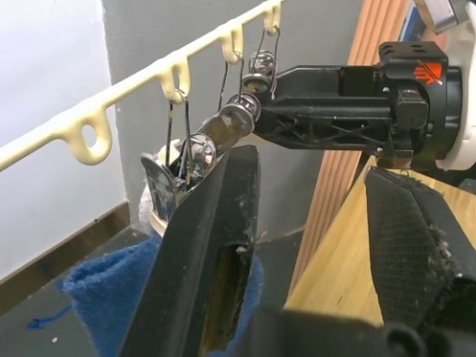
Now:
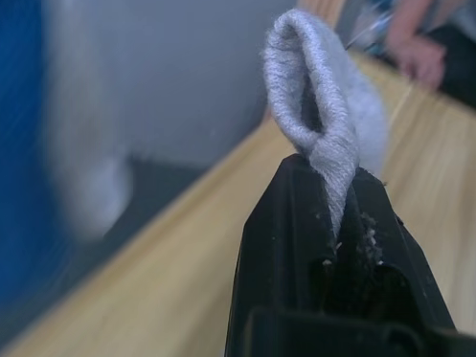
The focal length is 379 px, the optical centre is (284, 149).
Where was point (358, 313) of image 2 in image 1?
on the gripper
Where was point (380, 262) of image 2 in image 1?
on the gripper
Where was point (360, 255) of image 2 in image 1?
on the gripper
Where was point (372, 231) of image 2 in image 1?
on the gripper
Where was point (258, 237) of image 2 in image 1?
on the gripper
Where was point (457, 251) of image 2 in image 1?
out of view
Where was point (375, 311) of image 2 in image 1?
on the gripper
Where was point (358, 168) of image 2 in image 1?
on the gripper
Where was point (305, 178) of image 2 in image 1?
on the gripper
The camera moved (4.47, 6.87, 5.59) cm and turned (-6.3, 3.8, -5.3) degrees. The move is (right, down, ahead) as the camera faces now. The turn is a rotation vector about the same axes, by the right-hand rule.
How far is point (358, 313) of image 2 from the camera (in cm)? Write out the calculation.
Match in image 1: it moves with the camera, so can't triangulate
Estimated depth ≈ 6.4 cm
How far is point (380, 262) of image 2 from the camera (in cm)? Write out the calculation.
Match in image 1: it moves with the camera, so can't triangulate
Estimated depth ≈ 6.1 cm
